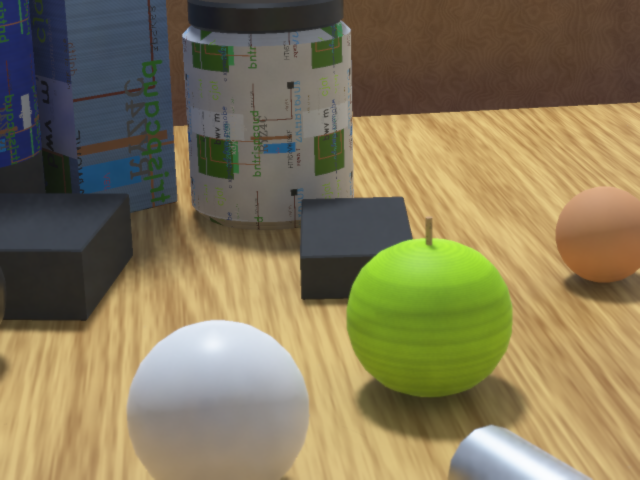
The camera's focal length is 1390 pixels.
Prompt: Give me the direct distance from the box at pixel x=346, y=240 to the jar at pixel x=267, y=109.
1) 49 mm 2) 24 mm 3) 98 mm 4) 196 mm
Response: 3

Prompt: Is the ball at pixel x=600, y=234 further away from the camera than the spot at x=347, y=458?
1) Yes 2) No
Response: 1

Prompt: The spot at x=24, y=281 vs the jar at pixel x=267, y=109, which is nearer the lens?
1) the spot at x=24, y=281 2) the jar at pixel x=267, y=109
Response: 1

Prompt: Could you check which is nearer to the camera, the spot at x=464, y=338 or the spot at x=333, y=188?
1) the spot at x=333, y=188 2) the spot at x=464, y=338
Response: 2

